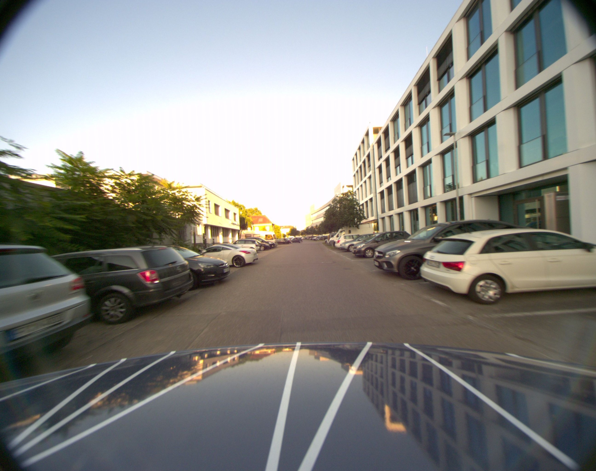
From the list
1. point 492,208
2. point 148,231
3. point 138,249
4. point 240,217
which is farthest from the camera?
point 240,217

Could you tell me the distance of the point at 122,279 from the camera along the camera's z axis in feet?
13.4

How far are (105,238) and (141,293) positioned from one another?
20.0 ft

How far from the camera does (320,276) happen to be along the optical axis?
8723 mm

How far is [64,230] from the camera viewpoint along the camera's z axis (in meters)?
5.47

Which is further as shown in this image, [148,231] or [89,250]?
[148,231]

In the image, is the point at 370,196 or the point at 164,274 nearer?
the point at 164,274

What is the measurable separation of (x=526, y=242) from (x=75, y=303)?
7.93m

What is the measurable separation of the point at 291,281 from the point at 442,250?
4.93 m

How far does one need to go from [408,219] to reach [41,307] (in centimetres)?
2268

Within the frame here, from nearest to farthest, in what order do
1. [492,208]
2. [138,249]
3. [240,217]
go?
[138,249], [492,208], [240,217]

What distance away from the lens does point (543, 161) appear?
8365 millimetres

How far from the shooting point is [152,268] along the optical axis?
4.48m

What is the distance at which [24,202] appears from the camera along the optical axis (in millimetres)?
5630

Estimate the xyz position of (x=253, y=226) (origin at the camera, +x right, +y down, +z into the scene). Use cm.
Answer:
(-1375, -330, 6347)

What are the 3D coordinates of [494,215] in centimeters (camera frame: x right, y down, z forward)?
(1113, -128, 1190)

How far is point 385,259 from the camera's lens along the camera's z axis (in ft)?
22.8

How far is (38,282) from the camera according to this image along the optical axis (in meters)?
2.63

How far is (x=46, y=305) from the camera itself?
2527 millimetres

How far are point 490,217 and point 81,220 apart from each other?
18.5 m

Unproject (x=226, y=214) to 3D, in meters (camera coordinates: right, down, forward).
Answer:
(-13.33, -4.24, 38.53)

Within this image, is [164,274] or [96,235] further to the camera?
[96,235]

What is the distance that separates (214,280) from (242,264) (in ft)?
15.5
